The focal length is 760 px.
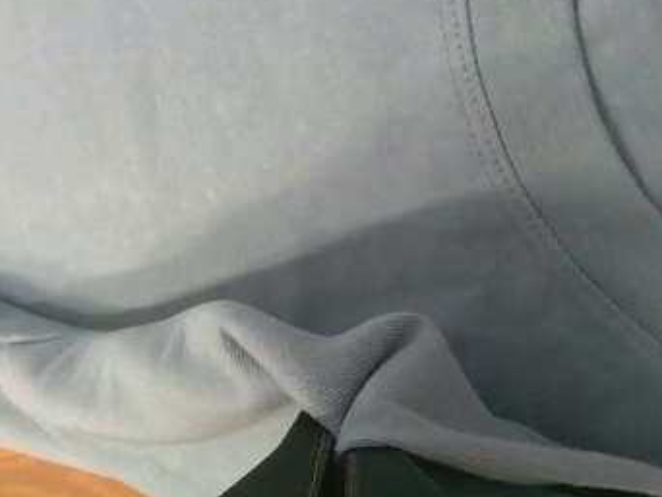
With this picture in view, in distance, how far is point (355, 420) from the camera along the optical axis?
12.1 cm

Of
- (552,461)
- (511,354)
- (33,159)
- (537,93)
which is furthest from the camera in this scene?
(33,159)

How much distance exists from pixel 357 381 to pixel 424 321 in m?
0.026

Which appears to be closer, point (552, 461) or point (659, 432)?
point (552, 461)

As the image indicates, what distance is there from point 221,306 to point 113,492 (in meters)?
0.176

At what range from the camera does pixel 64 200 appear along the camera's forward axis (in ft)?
0.851

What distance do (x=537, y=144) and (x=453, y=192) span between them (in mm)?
24

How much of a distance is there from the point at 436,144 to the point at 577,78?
36mm

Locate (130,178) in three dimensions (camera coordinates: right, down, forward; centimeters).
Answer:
(-6.1, -2.1, 23.9)

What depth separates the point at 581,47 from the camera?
0.154 metres

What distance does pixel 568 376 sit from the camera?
18.5 cm

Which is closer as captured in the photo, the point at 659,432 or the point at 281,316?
the point at 659,432

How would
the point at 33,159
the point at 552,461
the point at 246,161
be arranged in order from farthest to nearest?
the point at 33,159 > the point at 246,161 > the point at 552,461

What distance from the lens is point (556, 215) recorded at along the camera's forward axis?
0.561ft

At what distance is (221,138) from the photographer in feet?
0.701

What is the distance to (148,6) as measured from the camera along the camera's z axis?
20.9cm

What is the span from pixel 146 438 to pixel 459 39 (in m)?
0.161

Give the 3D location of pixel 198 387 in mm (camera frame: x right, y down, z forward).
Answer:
(-36, 38, 209)

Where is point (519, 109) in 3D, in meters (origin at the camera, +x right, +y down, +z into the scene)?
(0.041, -0.030, 0.166)

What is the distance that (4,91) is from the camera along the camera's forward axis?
0.253m

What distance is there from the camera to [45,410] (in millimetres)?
273

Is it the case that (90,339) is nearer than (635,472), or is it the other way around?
(635,472)

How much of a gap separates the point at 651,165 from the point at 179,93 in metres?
0.126
